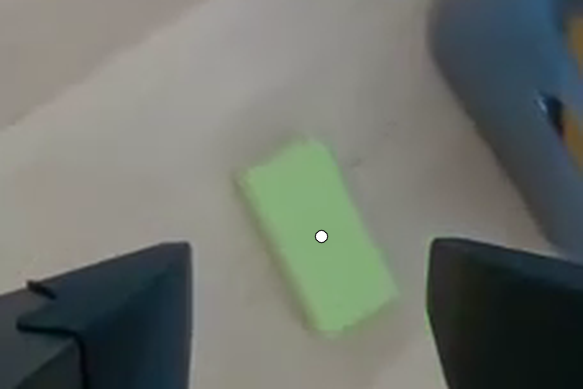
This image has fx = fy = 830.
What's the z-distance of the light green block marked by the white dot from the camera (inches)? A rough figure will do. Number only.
11
